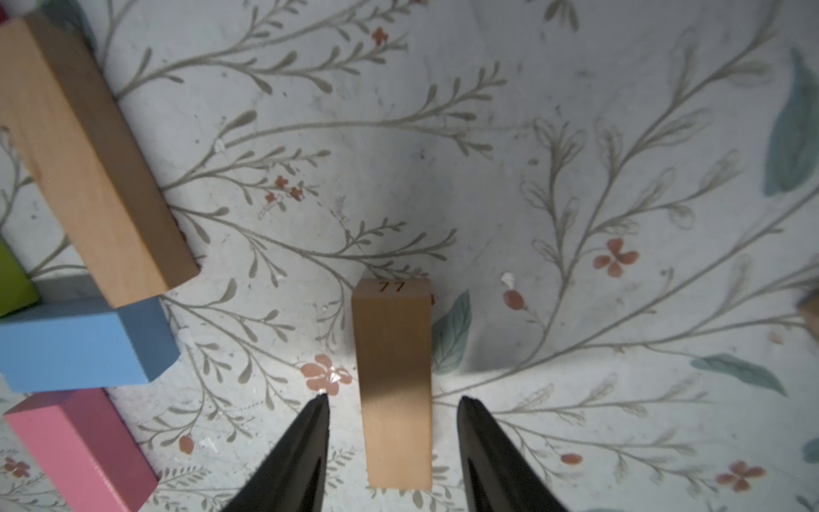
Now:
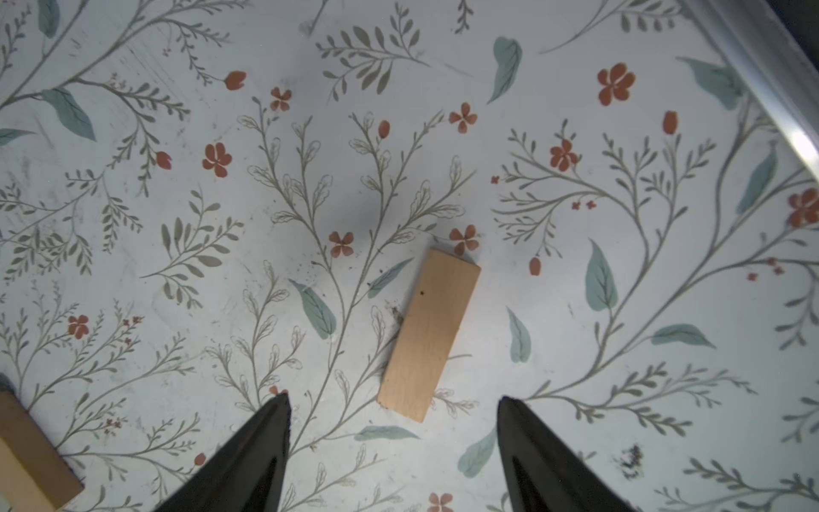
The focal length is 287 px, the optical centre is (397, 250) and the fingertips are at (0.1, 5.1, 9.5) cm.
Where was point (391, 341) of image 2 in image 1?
out of view
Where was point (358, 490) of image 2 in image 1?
[643, 423]
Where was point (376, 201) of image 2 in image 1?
out of view
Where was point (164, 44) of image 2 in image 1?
out of view
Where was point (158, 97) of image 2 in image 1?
out of view
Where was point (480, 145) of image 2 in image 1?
out of view
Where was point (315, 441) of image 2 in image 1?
[627, 344]
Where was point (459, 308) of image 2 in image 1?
out of view
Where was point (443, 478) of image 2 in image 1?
[772, 451]
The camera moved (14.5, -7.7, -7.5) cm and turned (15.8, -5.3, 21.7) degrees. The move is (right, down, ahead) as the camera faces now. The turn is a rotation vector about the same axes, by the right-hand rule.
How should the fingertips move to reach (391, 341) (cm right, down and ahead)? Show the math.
Same point in image 1: out of view, so can't triangulate
Estimated depth ≈ 15.1 cm
Right of the camera ≈ -0.3 cm
Down from the camera ≈ 4.4 cm
Offset = (right, down, depth) − fingertips = (-0.3, 4.4, 15.1) − (0.1, 5.1, 9.5) = (-0.4, -0.7, 5.6) cm
Between the fingers? no
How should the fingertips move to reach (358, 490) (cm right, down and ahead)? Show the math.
Same point in image 1: (643, 423)
Lens distortion: small
With the camera's turn undone = (643, 423) rotated by (-15.8, 5.3, -21.7) degrees = (832, 426)
Parallax in x = 832 − 358 = 474 px
Pixels from centre = 832 − 397 = 435 px
Depth = (focal length × move right − pixels from centre × move ahead) ÷ parallax = (287 × 14.5 − 435 × (-7.5)) ÷ 474 = (4161.5 − (-3262.5)) ÷ 474 = 7424 ÷ 474 = 15.7 cm
Right of the camera ≈ -2.1 cm
Down from the camera ≈ 12.2 cm
Offset = (right, down, depth) − fingertips = (-2.1, 12.2, 15.7) − (0.1, 5.1, 9.5) = (-2.2, 7.1, 6.2) cm
Between the fingers? no
